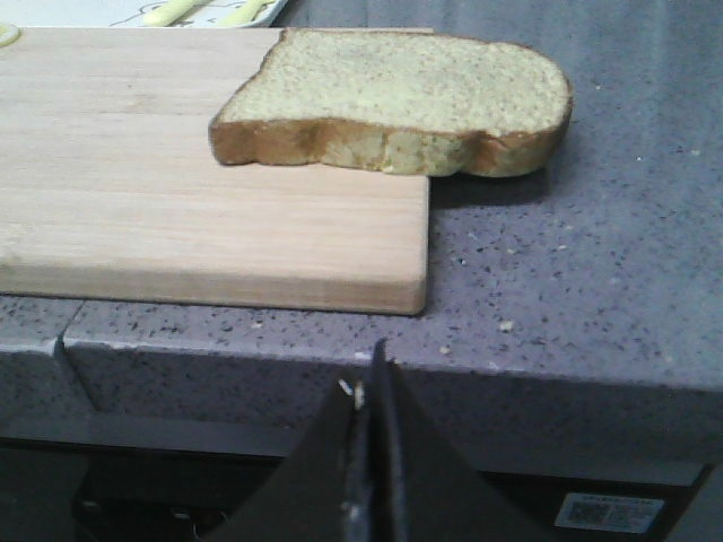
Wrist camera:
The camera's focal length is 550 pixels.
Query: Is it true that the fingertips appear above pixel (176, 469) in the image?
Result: yes
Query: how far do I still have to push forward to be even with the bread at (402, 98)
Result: about 144mm
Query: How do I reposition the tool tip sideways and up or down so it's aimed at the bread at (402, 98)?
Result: right 15mm, up 51mm
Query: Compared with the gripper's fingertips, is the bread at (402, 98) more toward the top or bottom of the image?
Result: top
